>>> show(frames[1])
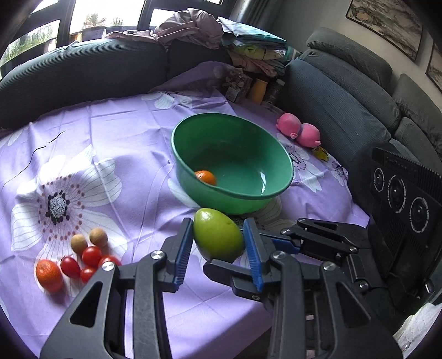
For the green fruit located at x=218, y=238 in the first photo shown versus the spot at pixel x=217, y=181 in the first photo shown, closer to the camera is the green fruit located at x=218, y=238 in the first photo shown.
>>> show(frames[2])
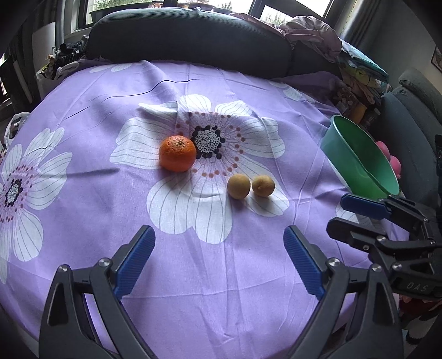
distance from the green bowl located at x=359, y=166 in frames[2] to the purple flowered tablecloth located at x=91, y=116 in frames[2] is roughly 41.6 centimetres
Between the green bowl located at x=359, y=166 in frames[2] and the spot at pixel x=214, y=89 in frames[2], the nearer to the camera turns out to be the green bowl located at x=359, y=166 in frames[2].
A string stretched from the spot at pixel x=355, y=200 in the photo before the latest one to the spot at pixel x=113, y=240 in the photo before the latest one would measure 73.4 centimetres.
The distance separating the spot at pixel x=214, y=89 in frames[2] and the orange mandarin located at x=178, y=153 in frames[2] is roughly 22.8 centimetres.
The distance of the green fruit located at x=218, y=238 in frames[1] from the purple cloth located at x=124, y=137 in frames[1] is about 31.6 centimetres.
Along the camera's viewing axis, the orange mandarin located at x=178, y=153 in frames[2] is 16.7 centimetres out.
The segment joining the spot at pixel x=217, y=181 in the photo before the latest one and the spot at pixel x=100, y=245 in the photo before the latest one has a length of 21.7 centimetres.
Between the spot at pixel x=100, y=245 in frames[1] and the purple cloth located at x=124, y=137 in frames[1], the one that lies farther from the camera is the purple cloth located at x=124, y=137 in frames[1].
